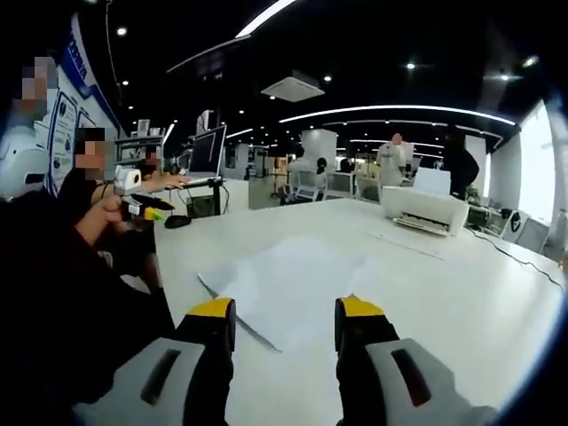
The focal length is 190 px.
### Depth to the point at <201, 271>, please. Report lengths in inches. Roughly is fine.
~13 inches

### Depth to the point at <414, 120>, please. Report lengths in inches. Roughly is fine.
~144 inches

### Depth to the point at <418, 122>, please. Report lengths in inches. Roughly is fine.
~145 inches

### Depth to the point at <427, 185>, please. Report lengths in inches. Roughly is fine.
~31 inches

